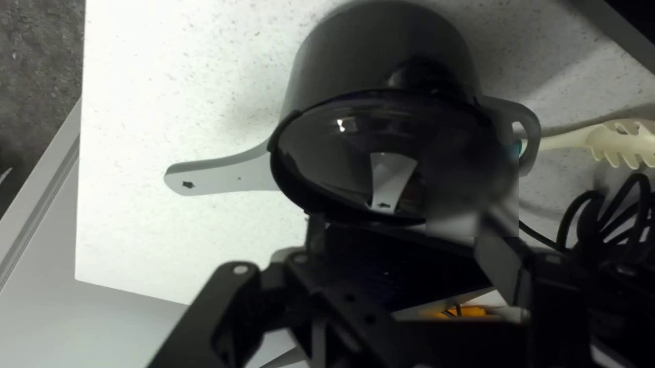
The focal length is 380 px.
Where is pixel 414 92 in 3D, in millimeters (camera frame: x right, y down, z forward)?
(33, -35, 143)

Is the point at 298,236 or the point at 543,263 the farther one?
the point at 298,236

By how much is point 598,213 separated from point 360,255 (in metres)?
0.24

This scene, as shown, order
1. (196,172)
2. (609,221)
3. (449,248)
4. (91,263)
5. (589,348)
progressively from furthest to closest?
(91,263)
(449,248)
(609,221)
(196,172)
(589,348)

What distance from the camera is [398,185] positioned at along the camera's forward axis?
16.4cm

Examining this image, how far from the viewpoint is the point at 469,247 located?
1.379ft

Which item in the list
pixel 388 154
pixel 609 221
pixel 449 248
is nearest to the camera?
pixel 388 154

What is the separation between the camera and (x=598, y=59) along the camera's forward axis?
0.712 feet

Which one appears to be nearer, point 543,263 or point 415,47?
point 543,263

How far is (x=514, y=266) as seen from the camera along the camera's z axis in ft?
0.42

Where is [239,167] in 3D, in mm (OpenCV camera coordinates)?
(-49, -9, 208)

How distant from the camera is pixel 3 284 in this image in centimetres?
61.1

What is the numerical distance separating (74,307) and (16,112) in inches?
51.31

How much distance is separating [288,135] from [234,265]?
73 mm

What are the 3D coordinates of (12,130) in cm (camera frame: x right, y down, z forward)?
(-134.1, -23.0, 160.8)

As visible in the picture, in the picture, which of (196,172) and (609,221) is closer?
(196,172)

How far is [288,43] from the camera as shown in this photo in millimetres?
222

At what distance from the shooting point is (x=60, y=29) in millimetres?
1211

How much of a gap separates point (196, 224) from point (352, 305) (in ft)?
1.19

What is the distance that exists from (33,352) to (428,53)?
2.401 ft

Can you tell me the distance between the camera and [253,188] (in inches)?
8.78

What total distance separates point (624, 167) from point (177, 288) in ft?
1.96

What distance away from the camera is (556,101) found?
0.24m
